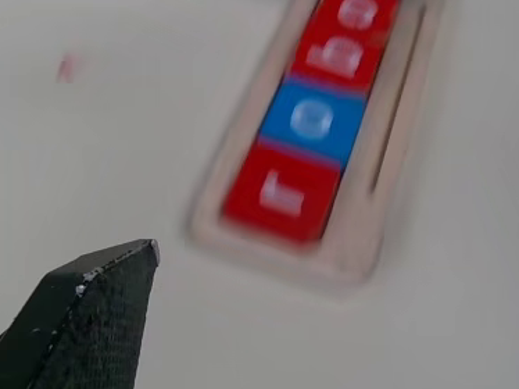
What depth does the camera see the red tile at (282,195) at (inches)? A rough figure will do. Number only.
7
i wonder if the red tile at (282,195) is wider than 2.8 inches
Reply YES or NO.
NO
